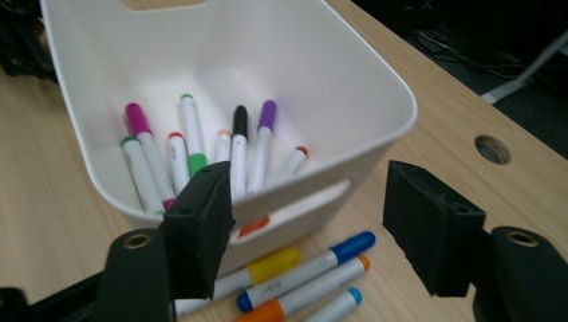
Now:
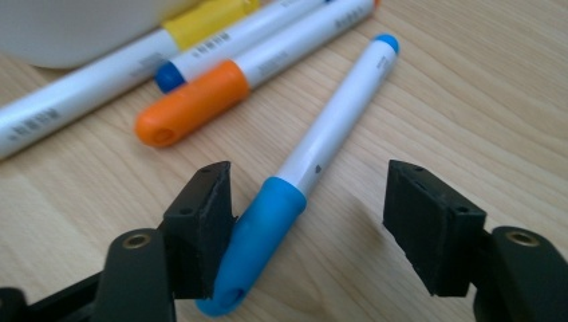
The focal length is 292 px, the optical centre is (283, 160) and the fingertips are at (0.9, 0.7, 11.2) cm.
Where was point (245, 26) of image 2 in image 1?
[290, 277]
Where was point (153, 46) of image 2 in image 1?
[238, 280]
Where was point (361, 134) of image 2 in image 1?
out of view
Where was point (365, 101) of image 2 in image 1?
out of view
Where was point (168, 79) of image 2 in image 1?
[243, 304]
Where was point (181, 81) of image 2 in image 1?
[250, 307]
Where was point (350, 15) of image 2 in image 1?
[349, 279]
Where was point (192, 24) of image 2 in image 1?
[262, 268]
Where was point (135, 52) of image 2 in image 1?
[229, 283]
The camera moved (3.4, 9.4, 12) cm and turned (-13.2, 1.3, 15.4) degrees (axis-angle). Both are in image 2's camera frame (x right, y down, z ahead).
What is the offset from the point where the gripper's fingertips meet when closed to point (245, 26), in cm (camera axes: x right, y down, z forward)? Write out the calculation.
In image 1: (290, 277)
Lens distortion: small
With the camera's turn undone = (290, 277) rotated by (13.2, -1.3, -15.4) degrees = (303, 200)
Shift in y = 200 - 26 = 174 px
Pixels from centre = 200 - 160 = 40 px
Depth = (focal length * move down - pixels from centre * move ahead) / shift = (292 * 9.4 - 40 * 12) / 174 = (2744.8 - 480) / 174 = 2264.8 / 174 = 13.0 cm
Right of the camera = (x - centre x) * depth / focal length = (245 - 283) * 13.0 / 292 = -1.7 cm
Down from the camera = (y - centre y) * depth / focal length = (26 - 160) * 13.0 / 292 = -6.0 cm
Offset = (right, down, depth) - fingertips = (-1.7, -6.0, 13.0) - (0.9, 0.7, 11.2) = (-2.6, -6.7, 1.8) cm
If I closed now, would that point be between the fingertips? no
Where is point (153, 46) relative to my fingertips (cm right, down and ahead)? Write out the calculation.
In image 1: (238, 280)
Lens distortion: small
With the camera's turn undone = (238, 280) rotated by (13.2, -1.3, -15.4) degrees = (257, 216)
Shift in y = 216 - 46 = 170 px
Pixels from centre = 216 - 160 = 56 px
Depth = (focal length * move down - pixels from centre * move ahead) / shift = (292 * 9.4 - 56 * 12) / 170 = (2744.8 - 672) / 170 = 2072.8 / 170 = 12.2 cm
Right of the camera = (x - centre x) * depth / focal length = (153 - 283) * 12.2 / 292 = -5.4 cm
Down from the camera = (y - centre y) * depth / focal length = (46 - 160) * 12.2 / 292 = -4.8 cm
Offset = (right, down, depth) - fingertips = (-5.4, -4.8, 12.2) - (0.9, 0.7, 11.2) = (-6.3, -5.5, 1.0) cm
If I closed now, would that point be between the fingertips? no
